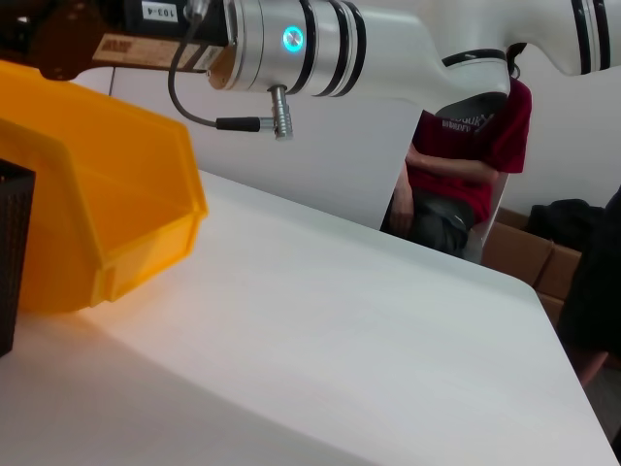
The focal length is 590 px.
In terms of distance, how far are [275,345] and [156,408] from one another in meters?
0.117

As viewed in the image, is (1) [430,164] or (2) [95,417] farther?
(1) [430,164]

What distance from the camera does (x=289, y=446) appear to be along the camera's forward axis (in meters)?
0.331

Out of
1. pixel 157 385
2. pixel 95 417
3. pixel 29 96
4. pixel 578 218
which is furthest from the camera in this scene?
pixel 578 218

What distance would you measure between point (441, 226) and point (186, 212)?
1.475 meters

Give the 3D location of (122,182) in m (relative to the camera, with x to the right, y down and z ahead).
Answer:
(-0.140, -0.042, 0.460)

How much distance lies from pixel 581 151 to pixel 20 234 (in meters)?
2.930

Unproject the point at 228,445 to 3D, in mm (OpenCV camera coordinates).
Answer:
(-40, 112, 318)

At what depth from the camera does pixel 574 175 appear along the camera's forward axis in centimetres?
285.5

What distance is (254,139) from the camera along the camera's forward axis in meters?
0.791

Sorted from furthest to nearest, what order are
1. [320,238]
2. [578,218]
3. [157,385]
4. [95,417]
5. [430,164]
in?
1. [578,218]
2. [430,164]
3. [320,238]
4. [157,385]
5. [95,417]

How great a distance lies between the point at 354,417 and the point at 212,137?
1.697 feet

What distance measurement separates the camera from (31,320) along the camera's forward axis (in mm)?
369

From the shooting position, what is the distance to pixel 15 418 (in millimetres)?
291

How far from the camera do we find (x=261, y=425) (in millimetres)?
340

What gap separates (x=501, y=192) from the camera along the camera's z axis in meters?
2.394

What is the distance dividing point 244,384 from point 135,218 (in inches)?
6.62

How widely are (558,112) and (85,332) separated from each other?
9.264 ft

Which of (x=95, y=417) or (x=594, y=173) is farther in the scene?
(x=594, y=173)

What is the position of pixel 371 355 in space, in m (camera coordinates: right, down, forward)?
(0.052, 0.092, 0.454)

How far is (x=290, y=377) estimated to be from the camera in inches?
15.53

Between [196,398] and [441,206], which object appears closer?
[196,398]

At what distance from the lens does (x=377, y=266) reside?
64.0cm
